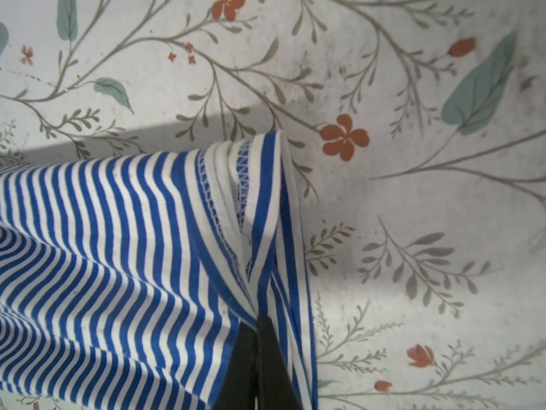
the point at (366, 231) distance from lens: 10.8 cm.
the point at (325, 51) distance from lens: 9.5 cm.
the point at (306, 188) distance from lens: 10.9 cm.
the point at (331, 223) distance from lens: 11.0 cm.
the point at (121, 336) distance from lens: 12.9 cm.
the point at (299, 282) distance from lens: 11.6 cm.
